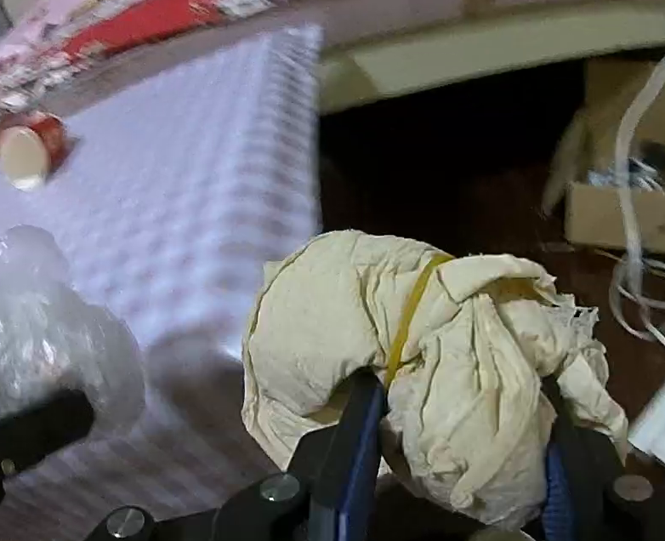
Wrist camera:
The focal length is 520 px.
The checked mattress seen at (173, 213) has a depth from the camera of 347 mm.
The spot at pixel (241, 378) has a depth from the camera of 241 mm.
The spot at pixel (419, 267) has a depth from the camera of 119 mm.
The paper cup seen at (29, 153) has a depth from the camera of 504 mm.
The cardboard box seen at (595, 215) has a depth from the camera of 725 mm.
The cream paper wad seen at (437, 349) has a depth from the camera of 104 mm.
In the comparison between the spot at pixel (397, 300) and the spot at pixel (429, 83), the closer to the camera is the spot at pixel (397, 300).
